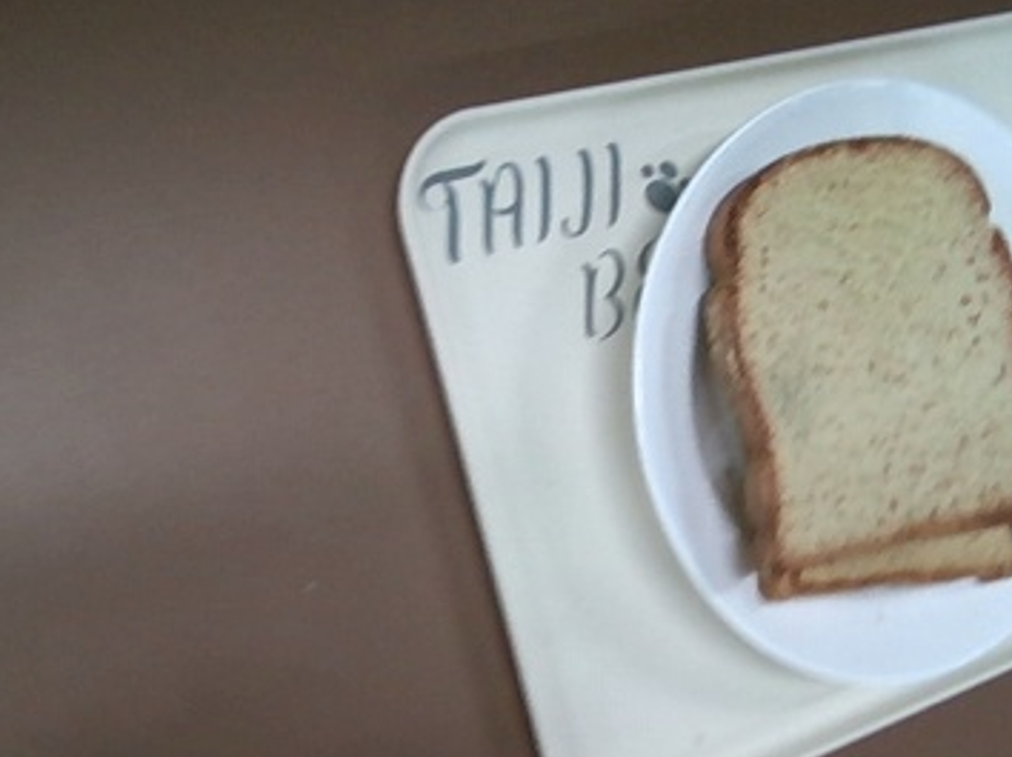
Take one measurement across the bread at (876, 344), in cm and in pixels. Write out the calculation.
True size ≈ 15.8 cm
Opposite edges: (833, 145), (926, 575)
Apparent size = √((926 − 833)² + (575 − 145)²) = 440 px
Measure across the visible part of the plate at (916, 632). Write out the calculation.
True size ≈ 23.6 cm
Opposite edges: (873, 81), (873, 684)
Apparent size = 684 − 81 = 603 px
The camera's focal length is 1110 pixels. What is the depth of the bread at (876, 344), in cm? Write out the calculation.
Depth = focal length × true size ÷ apparent size = 1110 × 15.8 ÷ 440 = 39.9 cm
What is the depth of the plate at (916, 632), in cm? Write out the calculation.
Depth = focal length × true size ÷ apparent size = 1110 × 23.6 ÷ 603 = 43.4 cm
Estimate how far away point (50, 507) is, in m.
0.34
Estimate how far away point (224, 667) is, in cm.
36.1
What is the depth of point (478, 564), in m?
0.39
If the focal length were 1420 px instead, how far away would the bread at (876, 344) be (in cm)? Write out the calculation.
Depth = focal length × true size ÷ apparent size = 1420 × 15.8 ÷ 440 = 51.0 cm
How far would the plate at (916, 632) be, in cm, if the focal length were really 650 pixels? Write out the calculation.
Depth = focal length × true size ÷ apparent size = 650 × 23.6 ÷ 603 = 25.4 cm
